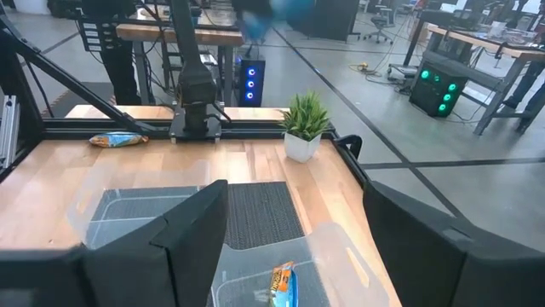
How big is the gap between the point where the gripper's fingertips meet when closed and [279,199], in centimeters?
45.5

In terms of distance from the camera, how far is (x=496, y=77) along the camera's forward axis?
289.1cm

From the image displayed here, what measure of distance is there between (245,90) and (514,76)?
2.66 m

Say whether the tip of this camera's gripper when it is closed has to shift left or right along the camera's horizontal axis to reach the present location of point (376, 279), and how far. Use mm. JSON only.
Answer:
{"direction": "right", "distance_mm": 121}

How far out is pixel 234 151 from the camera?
684 mm

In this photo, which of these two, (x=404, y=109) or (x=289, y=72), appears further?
(x=289, y=72)

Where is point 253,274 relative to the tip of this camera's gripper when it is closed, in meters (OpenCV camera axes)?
(-0.037, 0.161, 0.300)

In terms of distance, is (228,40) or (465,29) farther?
(465,29)

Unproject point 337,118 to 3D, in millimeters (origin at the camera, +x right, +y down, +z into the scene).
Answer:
(706, -363, 2935)

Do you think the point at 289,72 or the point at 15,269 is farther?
the point at 289,72

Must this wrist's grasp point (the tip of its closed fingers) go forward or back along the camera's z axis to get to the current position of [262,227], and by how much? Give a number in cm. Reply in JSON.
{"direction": "forward", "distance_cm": 38.2}

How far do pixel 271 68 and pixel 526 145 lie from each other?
126.53 inches

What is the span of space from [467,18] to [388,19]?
1826 millimetres

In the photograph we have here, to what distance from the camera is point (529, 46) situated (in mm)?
2741

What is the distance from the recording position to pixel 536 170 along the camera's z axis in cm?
249.8

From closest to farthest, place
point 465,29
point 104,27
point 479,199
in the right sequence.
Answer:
1. point 104,27
2. point 479,199
3. point 465,29

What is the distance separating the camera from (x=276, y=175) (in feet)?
2.04

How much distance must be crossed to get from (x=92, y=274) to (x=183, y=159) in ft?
2.05

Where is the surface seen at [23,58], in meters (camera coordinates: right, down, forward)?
(-0.496, -0.189, 0.547)

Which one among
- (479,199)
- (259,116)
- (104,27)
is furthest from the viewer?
(479,199)

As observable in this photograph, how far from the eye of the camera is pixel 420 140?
275.6 centimetres

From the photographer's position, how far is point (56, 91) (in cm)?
251.7

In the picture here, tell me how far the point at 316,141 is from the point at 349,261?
315 mm

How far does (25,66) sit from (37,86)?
0.169ft

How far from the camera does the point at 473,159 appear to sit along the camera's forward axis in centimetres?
254.4

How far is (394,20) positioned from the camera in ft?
16.21

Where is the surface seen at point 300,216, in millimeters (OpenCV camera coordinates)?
(55, 119, 523)
